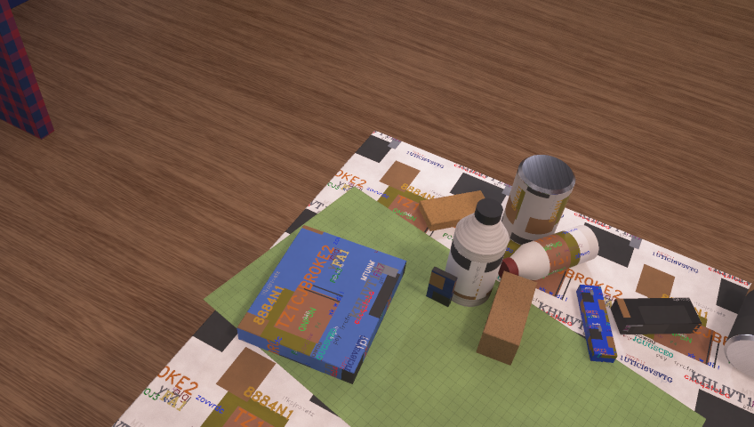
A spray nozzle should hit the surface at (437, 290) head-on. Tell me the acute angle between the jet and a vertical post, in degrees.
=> 90
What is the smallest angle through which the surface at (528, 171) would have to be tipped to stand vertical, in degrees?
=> 89
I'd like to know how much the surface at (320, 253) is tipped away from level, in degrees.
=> 0
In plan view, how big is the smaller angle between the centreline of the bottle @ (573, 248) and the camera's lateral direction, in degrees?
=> 25
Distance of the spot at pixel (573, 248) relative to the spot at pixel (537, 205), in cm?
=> 7
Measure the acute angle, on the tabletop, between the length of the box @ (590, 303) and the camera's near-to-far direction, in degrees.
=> 2
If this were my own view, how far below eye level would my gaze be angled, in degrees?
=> 46
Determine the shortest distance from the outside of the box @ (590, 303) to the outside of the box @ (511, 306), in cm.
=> 6
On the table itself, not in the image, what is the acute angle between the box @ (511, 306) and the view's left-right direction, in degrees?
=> 68
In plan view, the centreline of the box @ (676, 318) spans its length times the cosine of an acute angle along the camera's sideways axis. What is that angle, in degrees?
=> 4
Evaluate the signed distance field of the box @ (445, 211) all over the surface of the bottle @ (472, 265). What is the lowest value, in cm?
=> 7
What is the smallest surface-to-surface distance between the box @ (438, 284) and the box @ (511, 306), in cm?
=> 5
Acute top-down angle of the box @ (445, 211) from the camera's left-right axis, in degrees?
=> 17
